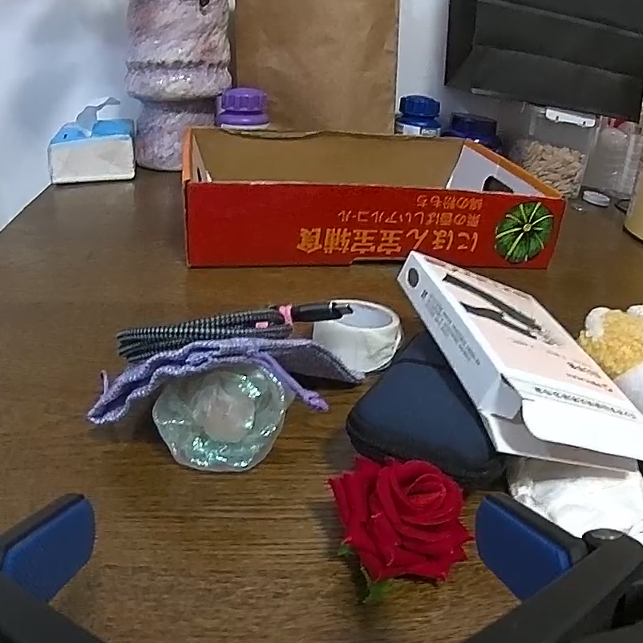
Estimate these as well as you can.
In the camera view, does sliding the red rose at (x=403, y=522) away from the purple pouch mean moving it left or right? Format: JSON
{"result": "right"}
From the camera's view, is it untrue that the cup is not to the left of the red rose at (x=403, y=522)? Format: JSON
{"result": "yes"}
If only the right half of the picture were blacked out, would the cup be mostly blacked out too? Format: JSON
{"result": "no"}
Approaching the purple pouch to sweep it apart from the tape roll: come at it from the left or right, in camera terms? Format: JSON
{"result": "right"}
